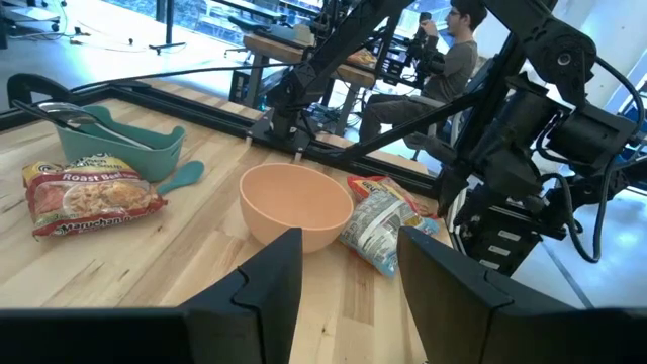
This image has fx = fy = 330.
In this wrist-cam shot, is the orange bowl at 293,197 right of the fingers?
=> no
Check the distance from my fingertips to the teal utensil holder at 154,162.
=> Measured from the fingertips, the teal utensil holder at 154,162 is 435mm away.
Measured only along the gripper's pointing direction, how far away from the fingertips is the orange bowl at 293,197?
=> The fingertips would come level with the orange bowl at 293,197 after a forward move of 352mm.
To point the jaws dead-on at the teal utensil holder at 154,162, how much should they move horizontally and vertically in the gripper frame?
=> To center the teal utensil holder at 154,162 on the tool axis, the gripper moves 254mm to the left and 71mm down.
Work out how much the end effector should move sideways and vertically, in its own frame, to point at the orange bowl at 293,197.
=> To line the gripper up with the orange bowl at 293,197 in its own frame, it should move 59mm to the left and 127mm down.
